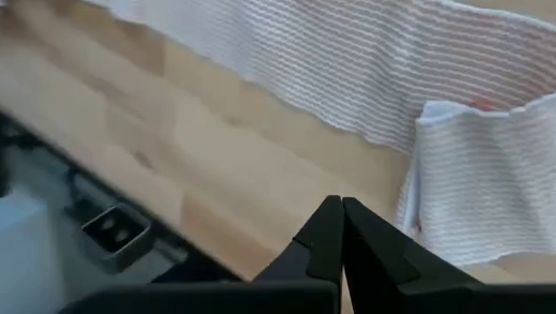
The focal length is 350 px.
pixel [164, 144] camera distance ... 278 mm.
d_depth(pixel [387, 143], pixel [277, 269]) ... 112 mm.
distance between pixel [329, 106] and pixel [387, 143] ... 36 mm.
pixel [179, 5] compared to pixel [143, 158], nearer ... Pixel [179, 5].
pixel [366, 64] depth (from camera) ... 165 mm.
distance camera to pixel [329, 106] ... 185 mm.
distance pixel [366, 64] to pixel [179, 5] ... 122 mm.
